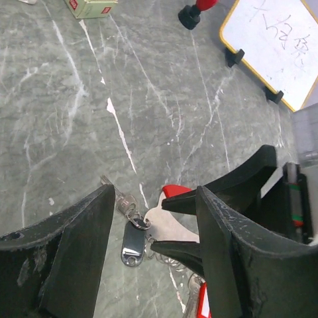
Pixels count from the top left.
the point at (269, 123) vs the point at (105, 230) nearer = the point at (105, 230)
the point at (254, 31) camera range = 55 cm
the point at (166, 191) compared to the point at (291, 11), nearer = the point at (166, 191)
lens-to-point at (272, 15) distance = 56 cm
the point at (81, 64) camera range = 32 cm
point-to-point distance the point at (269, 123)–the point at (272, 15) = 23 cm
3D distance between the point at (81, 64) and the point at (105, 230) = 25 cm
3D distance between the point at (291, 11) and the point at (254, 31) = 12 cm
